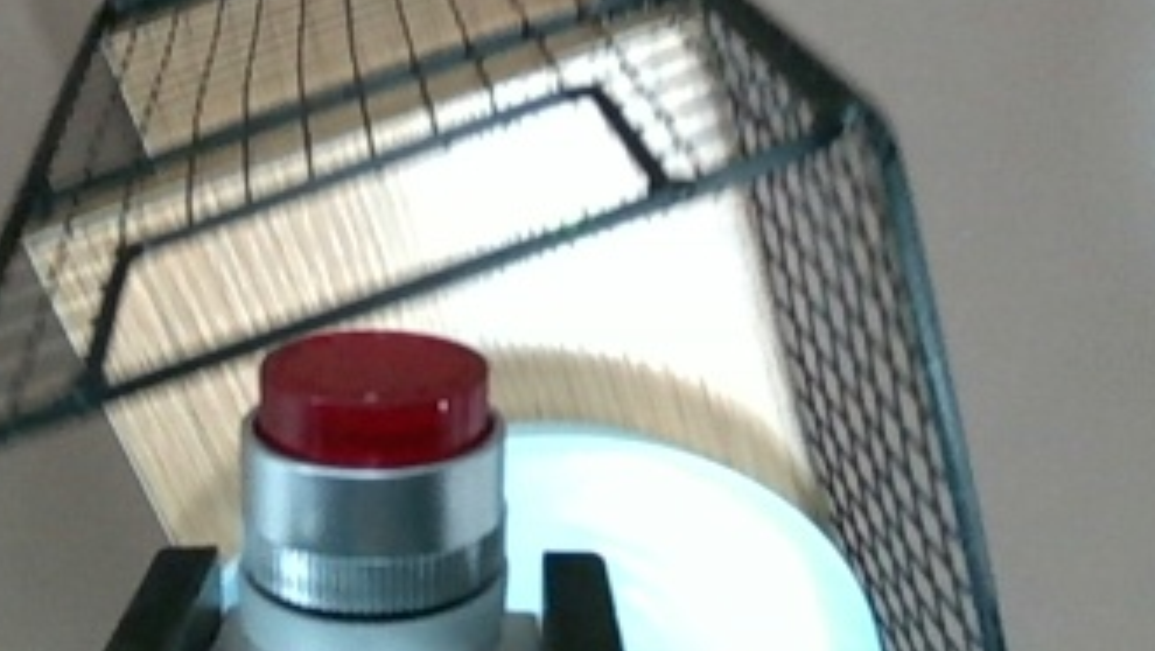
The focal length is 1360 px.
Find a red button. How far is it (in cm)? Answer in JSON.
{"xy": [355, 400], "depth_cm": 13.1}
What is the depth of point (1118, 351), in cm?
52.8
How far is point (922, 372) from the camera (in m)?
0.22
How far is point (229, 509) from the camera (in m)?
0.32
